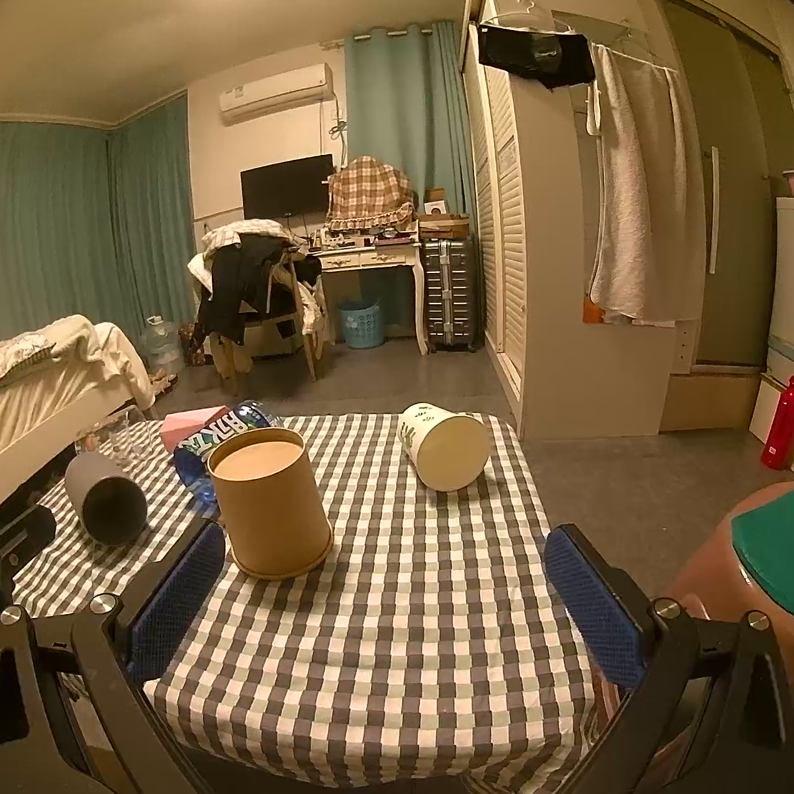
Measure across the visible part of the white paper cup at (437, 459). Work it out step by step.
Physical size ≈ 6.8 cm
Endpoints: (429, 487), (452, 413)
Size in the image = √((452 − 429)² + (487 − 413)²) = 77 px
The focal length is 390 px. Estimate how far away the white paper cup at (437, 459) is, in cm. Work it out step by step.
Depth = focal length × physical size ÷ size in the image = 390 × 6.8 ÷ 77 = 34.4 cm
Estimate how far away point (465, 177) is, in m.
2.24
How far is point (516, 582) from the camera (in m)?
0.23
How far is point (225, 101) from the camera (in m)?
2.05
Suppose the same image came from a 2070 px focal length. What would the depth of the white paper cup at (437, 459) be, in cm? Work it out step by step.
Depth = focal length × physical size ÷ size in the image = 2070 × 6.8 ÷ 77 = 182.8 cm
